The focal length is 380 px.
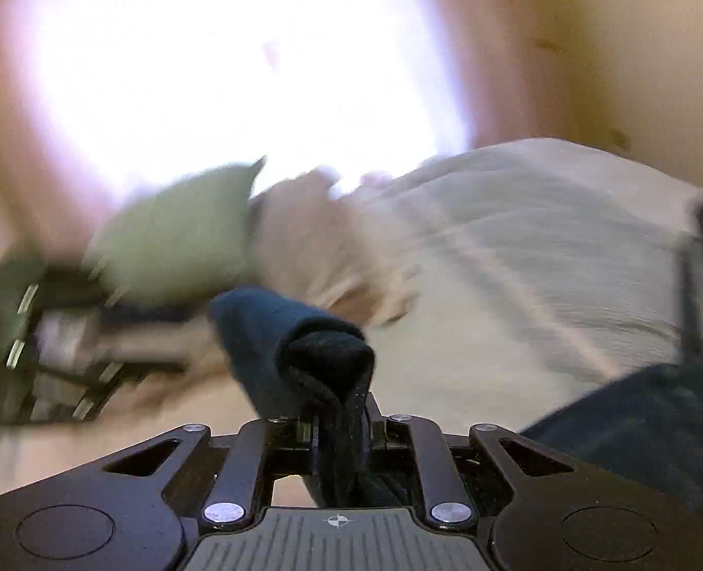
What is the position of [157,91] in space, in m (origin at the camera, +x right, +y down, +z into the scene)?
(-0.790, -0.827, 1.324)

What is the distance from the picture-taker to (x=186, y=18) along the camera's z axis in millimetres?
1217

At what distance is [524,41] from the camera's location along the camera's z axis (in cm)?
137.5

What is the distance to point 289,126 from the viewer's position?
59.39 inches

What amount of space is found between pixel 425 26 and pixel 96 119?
1.477 meters

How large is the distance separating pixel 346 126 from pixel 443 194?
31.65 inches

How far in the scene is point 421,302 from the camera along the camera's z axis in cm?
63.1

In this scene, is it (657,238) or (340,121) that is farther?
(340,121)

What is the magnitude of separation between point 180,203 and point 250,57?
1.033m

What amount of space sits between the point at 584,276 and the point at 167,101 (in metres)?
1.583

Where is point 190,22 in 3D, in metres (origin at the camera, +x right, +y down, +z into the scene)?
(-0.638, -1.107, 1.231)

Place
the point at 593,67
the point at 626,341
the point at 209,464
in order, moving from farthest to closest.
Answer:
the point at 593,67 → the point at 626,341 → the point at 209,464

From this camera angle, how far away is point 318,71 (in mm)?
1431

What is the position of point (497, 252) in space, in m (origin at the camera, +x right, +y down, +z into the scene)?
(0.262, -0.061, 0.660)

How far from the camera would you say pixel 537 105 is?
1511 mm

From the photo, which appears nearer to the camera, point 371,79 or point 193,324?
point 193,324

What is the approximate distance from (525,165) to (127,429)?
1054 millimetres

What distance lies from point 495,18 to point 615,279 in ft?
4.816

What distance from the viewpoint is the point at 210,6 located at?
1218 mm

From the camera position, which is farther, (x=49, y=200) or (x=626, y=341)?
(x=49, y=200)

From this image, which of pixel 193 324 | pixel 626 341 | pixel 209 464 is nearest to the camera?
pixel 209 464

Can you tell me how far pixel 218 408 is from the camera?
57.7 centimetres

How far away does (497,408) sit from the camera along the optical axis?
0.417 metres
